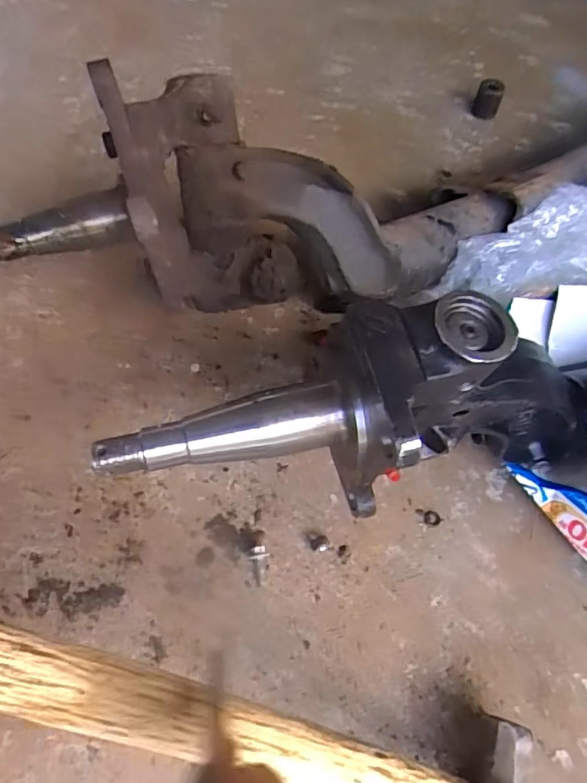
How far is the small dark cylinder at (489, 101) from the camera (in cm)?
74.2
